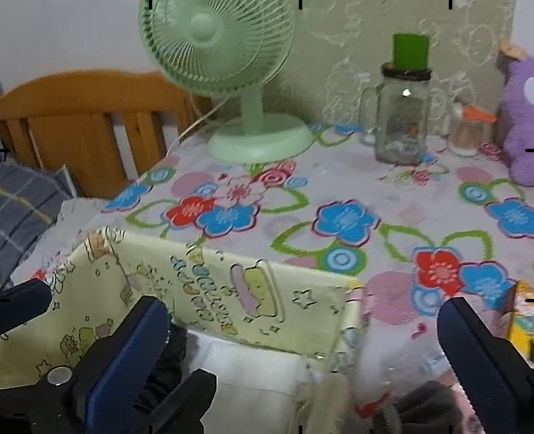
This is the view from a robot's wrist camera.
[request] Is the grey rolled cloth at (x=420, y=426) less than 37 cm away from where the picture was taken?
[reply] Yes
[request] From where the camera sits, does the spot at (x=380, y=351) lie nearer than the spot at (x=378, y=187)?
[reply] Yes
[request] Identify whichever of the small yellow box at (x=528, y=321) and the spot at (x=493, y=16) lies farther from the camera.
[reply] The spot at (x=493, y=16), by depth.
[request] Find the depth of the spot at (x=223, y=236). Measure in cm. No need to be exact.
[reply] I'd say 39 cm.
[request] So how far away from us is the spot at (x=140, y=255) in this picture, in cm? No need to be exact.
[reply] Approximately 24 cm.
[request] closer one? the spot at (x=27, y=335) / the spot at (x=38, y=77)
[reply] The nearer one is the spot at (x=27, y=335).
